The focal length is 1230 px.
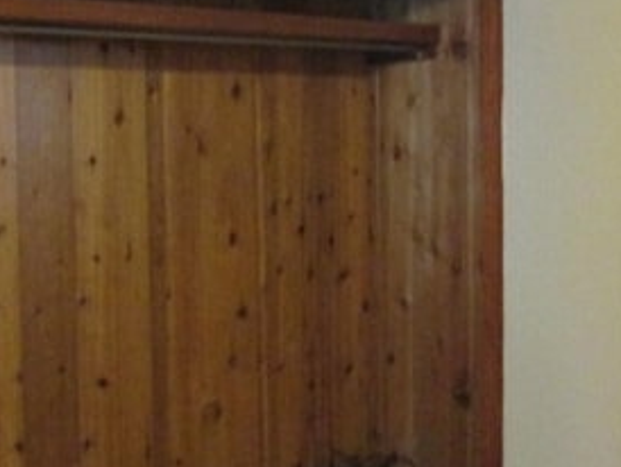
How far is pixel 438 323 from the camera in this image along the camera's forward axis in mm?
4683

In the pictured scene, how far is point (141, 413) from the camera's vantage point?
14.6 feet

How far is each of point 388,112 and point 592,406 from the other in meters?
1.43

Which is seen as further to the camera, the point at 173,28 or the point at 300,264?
the point at 300,264

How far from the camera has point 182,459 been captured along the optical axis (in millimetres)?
4558

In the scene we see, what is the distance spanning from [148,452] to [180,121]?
48.1 inches

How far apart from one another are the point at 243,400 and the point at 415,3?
1.65m

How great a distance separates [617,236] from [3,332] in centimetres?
207

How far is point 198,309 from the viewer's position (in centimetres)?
458

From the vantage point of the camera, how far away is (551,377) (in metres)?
4.28

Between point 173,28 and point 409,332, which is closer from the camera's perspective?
point 173,28

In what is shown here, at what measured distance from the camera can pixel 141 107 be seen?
4394 mm

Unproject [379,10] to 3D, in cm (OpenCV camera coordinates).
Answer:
(27, -88, 487)

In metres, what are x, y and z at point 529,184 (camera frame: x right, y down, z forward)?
(0.77, -0.17, 4.32)

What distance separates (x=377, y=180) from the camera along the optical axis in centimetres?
494

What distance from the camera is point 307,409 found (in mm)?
4880

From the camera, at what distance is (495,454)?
177 inches

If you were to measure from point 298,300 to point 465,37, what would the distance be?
47.3 inches

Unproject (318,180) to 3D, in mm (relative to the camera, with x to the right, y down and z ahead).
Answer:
(31, -210, 4850)

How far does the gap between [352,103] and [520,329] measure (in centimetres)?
116

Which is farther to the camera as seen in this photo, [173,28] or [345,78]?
[345,78]
